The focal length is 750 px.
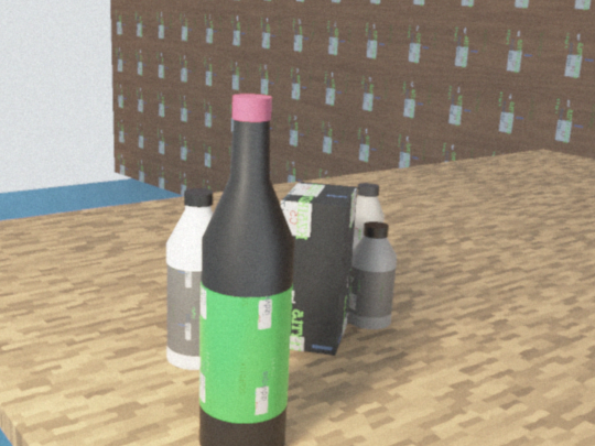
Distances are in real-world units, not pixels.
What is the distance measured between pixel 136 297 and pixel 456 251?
0.54 m

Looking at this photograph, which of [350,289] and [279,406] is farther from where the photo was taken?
[350,289]

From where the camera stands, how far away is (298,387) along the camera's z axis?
2.477 ft

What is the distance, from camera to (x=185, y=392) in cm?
73.1

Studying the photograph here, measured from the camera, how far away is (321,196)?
816 mm

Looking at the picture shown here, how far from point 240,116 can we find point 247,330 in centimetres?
16.7

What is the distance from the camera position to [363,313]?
0.90 metres

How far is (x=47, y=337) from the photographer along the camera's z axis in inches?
32.83

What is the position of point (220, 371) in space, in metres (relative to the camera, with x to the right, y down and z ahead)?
(-0.062, 0.120, 0.601)

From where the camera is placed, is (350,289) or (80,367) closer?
(80,367)

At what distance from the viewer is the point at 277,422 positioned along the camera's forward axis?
626 mm

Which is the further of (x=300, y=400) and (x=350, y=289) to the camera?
(x=350, y=289)

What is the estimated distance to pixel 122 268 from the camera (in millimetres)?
1066

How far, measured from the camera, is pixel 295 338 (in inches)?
32.74

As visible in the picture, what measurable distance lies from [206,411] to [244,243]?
0.15 m

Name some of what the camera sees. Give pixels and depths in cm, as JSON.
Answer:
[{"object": "box", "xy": [321, 263], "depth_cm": 80.2}, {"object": "bottle", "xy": [246, 302], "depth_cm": 58.0}]

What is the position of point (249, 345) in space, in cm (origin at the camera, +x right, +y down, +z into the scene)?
(-3.8, 9.7, 59.0)

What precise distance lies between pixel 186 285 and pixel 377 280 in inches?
9.66
